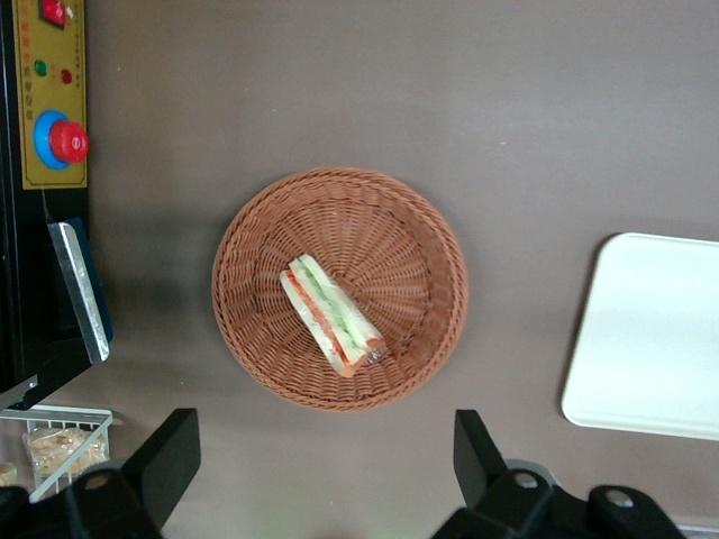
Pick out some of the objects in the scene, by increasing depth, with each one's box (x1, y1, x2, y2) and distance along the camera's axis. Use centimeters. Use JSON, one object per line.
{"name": "plastic-wrapped bread", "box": [280, 254, 386, 377], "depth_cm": 45.1}
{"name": "black machine", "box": [0, 0, 112, 409], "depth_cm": 47.2}
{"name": "brown wicker basket", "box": [212, 168, 467, 411], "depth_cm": 52.0}
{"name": "white plastic tray", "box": [562, 234, 719, 440], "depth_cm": 56.5}
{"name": "white wire basket", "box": [0, 405, 112, 502], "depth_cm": 59.4}
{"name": "plastic-wrapped bread", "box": [24, 428, 108, 476], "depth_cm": 59.5}

